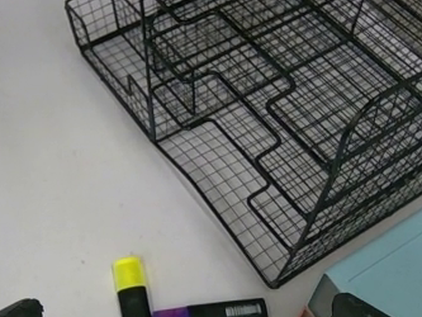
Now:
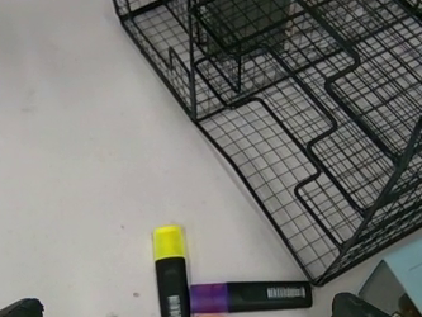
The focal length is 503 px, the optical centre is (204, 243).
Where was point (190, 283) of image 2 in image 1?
[153, 310]
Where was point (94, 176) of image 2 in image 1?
[51, 214]
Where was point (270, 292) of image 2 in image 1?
[228, 311]
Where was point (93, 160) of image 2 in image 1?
[48, 198]
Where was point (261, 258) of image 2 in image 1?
[218, 278]
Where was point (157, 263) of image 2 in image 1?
[119, 293]
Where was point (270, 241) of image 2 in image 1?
[225, 262]
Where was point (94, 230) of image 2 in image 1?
[55, 266]
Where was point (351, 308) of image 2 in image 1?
on the gripper
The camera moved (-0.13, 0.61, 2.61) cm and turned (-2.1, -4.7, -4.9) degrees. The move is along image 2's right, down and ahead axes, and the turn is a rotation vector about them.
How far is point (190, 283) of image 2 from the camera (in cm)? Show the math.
Same point in image 1: (153, 310)
Lens distortion: small
With the camera's turn undone = (153, 310) rotated by (2.1, 4.7, 4.9) degrees = (190, 288)
Shift in y = 288 - 283 = 5 px, too small to triangulate
Depth by eye ~ 44.9 cm
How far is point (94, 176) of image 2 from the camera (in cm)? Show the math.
Same point in image 1: (51, 214)
Lens distortion: small
With the camera's turn undone = (51, 214) rotated by (2.1, 4.7, 4.9) degrees = (98, 185)
Shift in y = 185 - 176 = 9 px, too small to triangulate
Depth by eye ~ 50.1 cm
